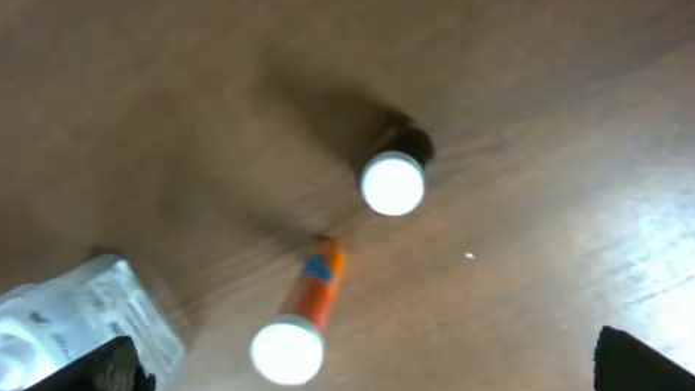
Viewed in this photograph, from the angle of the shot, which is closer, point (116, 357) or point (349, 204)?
point (116, 357)

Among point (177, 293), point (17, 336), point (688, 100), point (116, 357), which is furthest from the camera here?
point (177, 293)

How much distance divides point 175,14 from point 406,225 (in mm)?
225

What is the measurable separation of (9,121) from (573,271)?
448 millimetres

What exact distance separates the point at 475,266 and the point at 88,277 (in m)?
0.279

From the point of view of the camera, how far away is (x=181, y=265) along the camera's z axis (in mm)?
389

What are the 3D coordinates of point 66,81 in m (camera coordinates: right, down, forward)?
(-0.214, -0.087, 0.363)

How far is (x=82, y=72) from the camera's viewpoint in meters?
0.359

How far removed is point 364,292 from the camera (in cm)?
37.6

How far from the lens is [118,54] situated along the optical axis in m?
0.353

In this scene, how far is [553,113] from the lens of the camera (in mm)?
328

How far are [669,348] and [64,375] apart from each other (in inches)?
16.24

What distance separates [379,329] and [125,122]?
0.830 ft

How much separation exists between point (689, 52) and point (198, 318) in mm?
407

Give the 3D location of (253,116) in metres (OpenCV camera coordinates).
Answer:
(-0.069, -0.058, 0.352)

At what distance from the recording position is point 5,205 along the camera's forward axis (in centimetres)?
39.5

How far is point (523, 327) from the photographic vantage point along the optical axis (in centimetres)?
36.9

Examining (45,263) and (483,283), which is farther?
(45,263)

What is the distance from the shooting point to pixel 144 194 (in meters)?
0.377

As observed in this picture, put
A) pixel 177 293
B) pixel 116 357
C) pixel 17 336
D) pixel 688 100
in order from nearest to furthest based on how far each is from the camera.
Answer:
pixel 116 357 → pixel 17 336 → pixel 688 100 → pixel 177 293

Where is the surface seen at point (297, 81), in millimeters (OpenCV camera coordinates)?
(-35, -81, 342)

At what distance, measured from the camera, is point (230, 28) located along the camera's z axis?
33.9 centimetres
